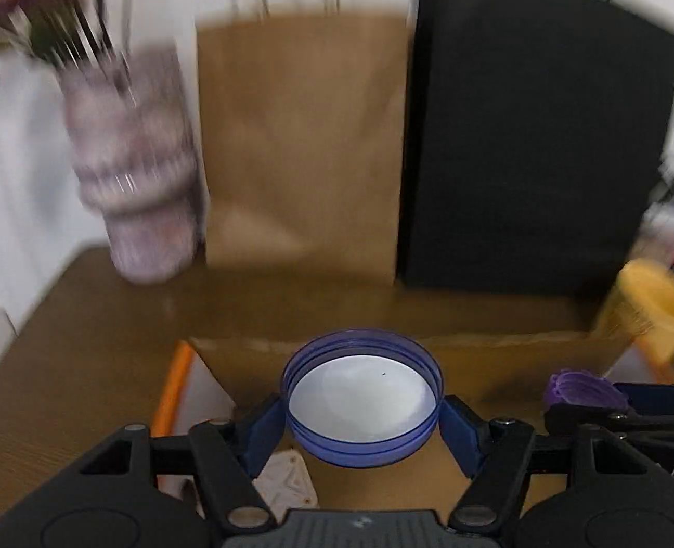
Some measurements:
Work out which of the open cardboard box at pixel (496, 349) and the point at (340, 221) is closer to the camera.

the open cardboard box at pixel (496, 349)

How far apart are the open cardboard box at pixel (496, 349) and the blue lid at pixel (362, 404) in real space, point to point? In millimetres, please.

128 mm

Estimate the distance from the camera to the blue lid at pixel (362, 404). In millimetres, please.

146 mm

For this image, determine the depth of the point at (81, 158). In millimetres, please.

294 mm

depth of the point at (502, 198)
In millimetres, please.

319 mm

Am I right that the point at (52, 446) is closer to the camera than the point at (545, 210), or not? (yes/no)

yes

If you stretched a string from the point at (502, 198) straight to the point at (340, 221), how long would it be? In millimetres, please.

153 mm

